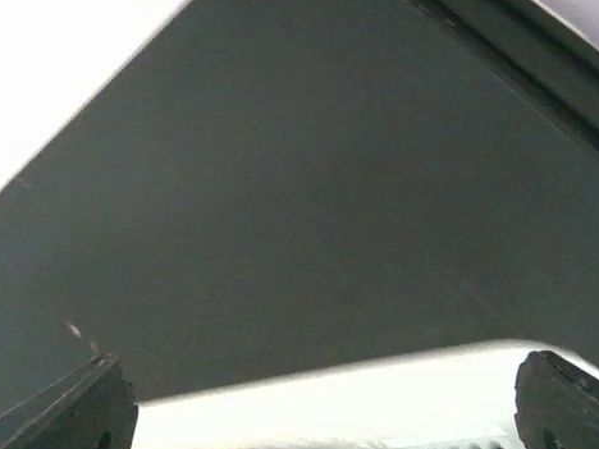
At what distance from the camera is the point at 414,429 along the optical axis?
248mm

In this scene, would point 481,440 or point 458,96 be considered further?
point 458,96

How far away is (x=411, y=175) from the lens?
28.3cm

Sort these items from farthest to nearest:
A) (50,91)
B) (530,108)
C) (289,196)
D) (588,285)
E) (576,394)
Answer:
(50,91) → (289,196) → (530,108) → (588,285) → (576,394)

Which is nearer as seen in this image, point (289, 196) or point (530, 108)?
point (530, 108)

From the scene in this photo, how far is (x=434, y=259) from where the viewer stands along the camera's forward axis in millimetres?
270

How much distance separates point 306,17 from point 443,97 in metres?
0.11

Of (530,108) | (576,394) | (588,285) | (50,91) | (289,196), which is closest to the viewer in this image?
(576,394)

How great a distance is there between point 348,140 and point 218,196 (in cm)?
9.2

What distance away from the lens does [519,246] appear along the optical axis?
0.840 feet

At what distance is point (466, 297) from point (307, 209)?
0.10 metres

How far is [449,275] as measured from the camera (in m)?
0.27

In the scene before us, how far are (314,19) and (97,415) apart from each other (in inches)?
11.71

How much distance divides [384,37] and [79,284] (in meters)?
0.27

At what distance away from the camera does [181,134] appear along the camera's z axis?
347mm

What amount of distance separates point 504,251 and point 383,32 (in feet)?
0.50

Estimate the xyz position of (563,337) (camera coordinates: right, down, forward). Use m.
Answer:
(0.129, 0.055, 0.241)

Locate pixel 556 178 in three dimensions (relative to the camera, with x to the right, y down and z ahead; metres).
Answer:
(0.134, -0.024, 0.256)

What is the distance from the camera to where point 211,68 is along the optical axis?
1.142ft

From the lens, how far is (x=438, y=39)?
0.29 m

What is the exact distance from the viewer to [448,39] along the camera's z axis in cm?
29.1

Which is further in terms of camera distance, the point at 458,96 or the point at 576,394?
the point at 458,96

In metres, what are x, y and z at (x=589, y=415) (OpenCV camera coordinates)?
(0.040, 0.027, 0.069)
